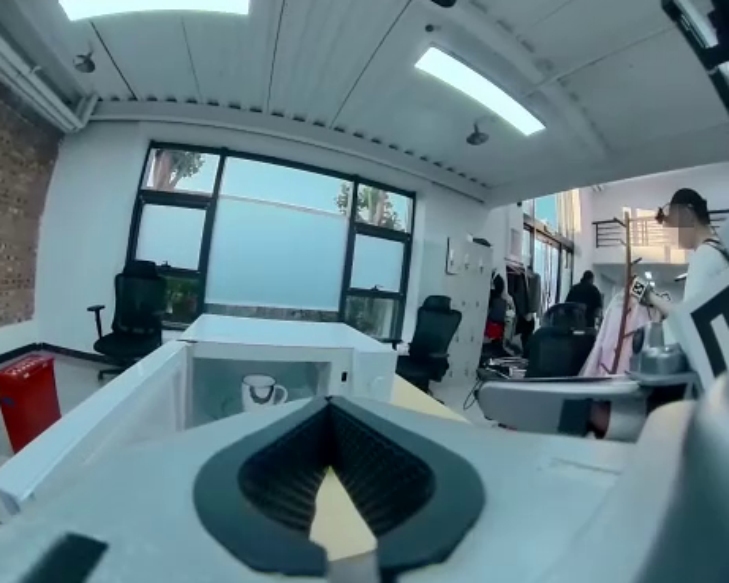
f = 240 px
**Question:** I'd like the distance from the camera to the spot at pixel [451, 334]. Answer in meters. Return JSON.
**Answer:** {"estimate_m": 2.31}

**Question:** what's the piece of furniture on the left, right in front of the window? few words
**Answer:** a black office chair

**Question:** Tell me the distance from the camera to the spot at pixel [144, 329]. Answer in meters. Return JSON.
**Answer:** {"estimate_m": 1.67}

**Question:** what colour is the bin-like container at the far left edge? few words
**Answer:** red

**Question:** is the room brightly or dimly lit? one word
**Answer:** Brightly

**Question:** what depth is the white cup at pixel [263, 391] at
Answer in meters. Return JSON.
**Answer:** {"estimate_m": 0.46}

